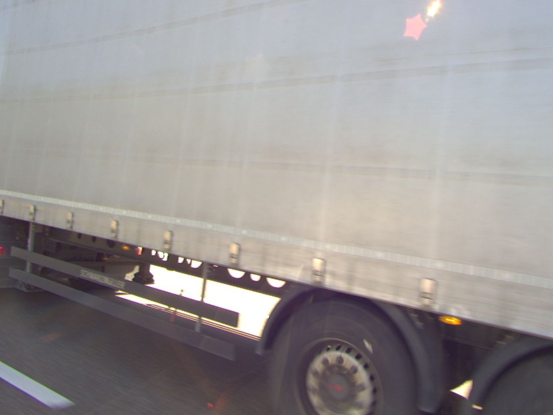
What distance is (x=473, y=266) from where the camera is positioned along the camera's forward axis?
6.54 feet

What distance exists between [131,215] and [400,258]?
231cm

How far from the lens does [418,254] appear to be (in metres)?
2.11

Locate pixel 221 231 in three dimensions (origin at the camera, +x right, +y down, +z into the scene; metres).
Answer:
(-0.37, 0.16, 3.00)

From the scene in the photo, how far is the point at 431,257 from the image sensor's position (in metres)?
2.09

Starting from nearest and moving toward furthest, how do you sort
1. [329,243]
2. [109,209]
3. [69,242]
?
[329,243] → [109,209] → [69,242]

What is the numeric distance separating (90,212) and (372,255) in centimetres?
271

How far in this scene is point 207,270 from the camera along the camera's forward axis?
12.1ft

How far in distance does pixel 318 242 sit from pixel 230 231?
2.29 ft

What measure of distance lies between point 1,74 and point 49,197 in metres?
1.76

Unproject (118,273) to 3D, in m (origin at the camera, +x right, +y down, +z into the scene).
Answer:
(-1.96, 0.80, 5.49)

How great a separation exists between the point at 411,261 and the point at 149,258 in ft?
9.49

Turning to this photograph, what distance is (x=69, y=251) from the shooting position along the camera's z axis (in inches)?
205

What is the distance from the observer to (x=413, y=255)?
2.12 m

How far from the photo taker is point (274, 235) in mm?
2740

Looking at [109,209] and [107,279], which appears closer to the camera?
[109,209]

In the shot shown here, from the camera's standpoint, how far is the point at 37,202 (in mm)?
4432

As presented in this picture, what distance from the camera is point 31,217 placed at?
14.5ft

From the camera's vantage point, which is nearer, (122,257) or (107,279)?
(122,257)

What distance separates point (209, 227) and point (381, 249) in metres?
1.31

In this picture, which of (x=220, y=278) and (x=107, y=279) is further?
(x=107, y=279)

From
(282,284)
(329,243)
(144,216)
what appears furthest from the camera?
(144,216)

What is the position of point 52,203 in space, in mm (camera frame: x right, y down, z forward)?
(-2137, -33, 4296)
